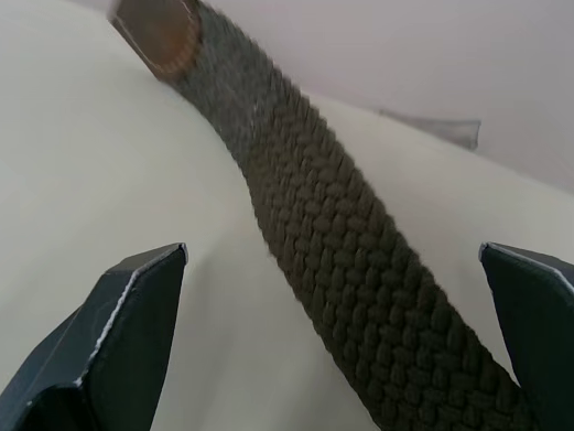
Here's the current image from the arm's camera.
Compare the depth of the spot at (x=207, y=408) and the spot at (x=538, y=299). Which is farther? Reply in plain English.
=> The spot at (x=207, y=408) is farther.
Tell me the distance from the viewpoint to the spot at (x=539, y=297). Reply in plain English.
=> Estimated at 7.3 centimetres.
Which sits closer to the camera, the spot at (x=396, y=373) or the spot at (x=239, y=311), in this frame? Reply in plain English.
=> The spot at (x=396, y=373) is nearer the lens.
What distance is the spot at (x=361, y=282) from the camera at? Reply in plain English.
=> 8.7 centimetres, roughly.
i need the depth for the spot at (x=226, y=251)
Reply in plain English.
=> 12.6 centimetres, roughly.
